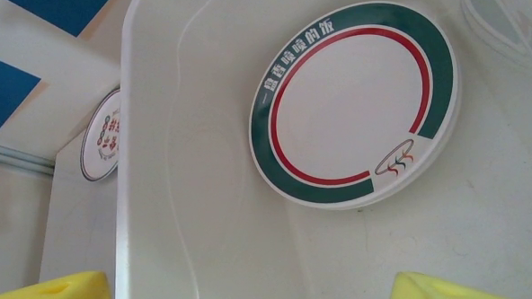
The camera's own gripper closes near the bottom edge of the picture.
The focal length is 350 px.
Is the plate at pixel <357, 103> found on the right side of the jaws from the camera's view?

yes

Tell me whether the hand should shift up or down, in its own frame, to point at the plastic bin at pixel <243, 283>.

down

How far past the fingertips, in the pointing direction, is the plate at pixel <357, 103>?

approx. 219 millimeters

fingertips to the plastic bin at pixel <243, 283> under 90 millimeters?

no

